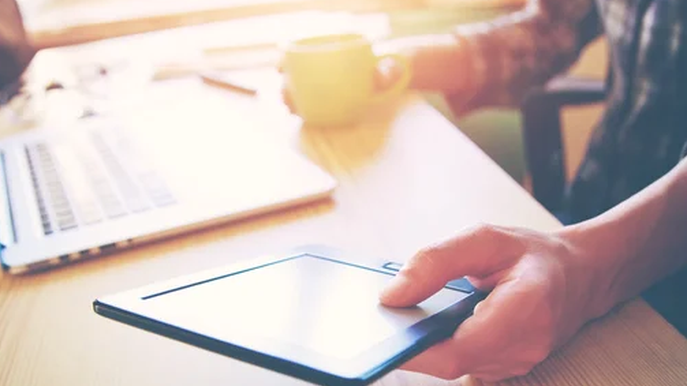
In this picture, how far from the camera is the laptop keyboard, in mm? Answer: 591
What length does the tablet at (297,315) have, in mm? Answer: 193
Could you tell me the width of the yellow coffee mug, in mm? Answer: 113
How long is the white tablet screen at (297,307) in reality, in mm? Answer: 169
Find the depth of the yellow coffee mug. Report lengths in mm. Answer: 661
